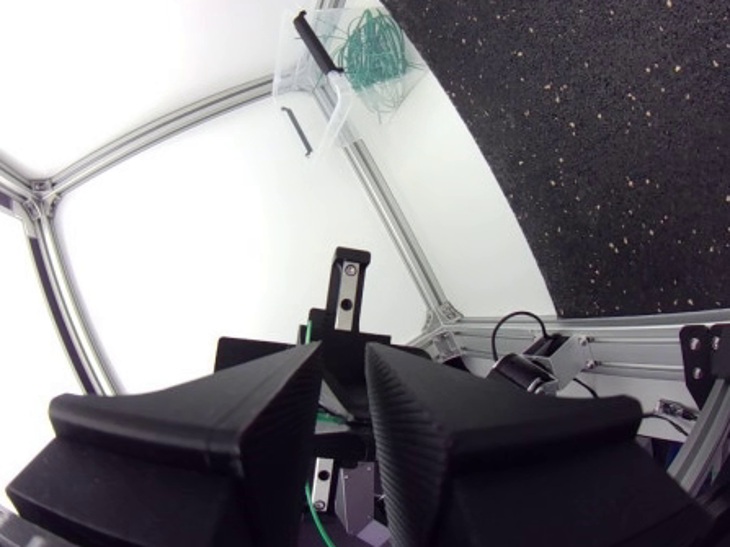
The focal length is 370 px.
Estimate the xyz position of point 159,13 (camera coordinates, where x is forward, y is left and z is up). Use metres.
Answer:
(0.421, 0.330, 0.416)

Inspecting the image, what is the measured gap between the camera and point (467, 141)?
0.526 m

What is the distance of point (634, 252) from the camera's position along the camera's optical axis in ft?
1.113

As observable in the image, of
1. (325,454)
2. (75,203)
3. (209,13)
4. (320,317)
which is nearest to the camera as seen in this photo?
(325,454)

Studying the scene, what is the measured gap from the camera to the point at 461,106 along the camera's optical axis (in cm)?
48.1

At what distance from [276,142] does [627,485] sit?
2.887 ft

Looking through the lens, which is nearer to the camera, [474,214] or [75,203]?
[474,214]

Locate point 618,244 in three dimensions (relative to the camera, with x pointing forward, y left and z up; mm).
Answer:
(357, -294, 29)

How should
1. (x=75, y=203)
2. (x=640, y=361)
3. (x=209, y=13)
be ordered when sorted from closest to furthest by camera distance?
(x=640, y=361) → (x=209, y=13) → (x=75, y=203)

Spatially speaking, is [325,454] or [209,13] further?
[209,13]

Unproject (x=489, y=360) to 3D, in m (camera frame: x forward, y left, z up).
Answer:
(0.765, -0.271, -0.190)

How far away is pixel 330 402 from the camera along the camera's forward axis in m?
0.131

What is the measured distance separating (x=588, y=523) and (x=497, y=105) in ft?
1.588

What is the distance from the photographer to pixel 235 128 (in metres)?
0.787

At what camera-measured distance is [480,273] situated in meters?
0.670

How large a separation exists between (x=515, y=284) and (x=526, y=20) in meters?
0.416

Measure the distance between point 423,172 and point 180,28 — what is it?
0.529m

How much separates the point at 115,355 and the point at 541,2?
3.093 ft

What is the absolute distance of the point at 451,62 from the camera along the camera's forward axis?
0.445 metres

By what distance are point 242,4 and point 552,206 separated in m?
0.611

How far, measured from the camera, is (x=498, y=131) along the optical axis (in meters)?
0.445

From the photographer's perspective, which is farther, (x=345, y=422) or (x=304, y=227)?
(x=304, y=227)

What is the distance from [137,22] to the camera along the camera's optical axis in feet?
1.343
